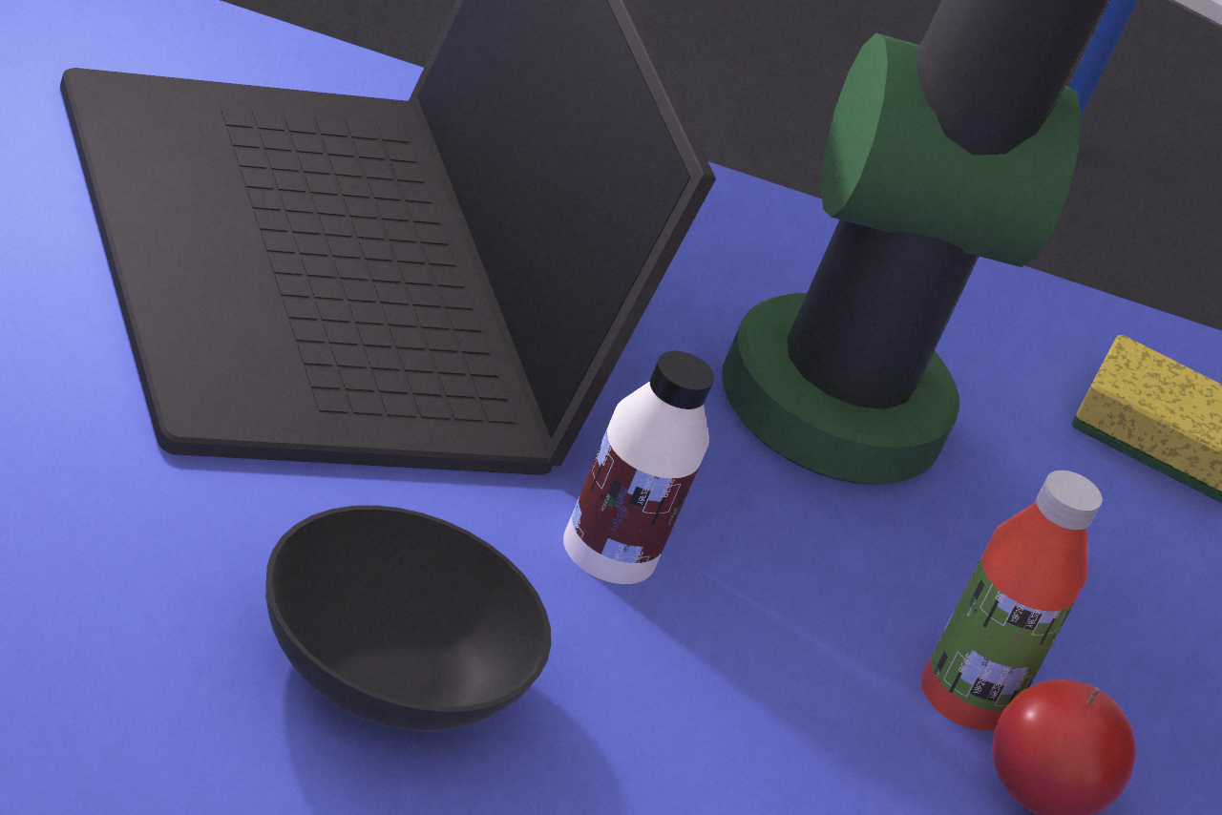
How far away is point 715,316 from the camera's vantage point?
6.804ft

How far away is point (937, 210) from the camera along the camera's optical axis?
1894 mm

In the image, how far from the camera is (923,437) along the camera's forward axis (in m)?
1.99

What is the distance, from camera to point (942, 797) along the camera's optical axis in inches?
71.25

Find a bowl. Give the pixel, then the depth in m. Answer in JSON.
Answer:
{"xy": [405, 617], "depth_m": 1.778}

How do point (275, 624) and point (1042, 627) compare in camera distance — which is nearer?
point (275, 624)

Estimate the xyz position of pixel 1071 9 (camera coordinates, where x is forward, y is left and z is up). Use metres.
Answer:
(1.816, -0.233, 0.201)

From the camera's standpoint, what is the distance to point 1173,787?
1.87 m

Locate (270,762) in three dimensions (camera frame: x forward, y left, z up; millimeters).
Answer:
(1677, 159, -165)

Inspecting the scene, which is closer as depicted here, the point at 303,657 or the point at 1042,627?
the point at 303,657

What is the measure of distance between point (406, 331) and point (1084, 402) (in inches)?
16.29

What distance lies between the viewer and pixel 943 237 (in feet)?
6.28

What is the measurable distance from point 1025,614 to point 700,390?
200 millimetres

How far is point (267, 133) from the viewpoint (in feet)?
6.73

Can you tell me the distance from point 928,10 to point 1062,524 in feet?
8.23

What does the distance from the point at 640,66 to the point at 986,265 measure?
16.14 inches

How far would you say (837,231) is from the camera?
6.445ft

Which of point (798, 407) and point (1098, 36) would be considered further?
point (1098, 36)
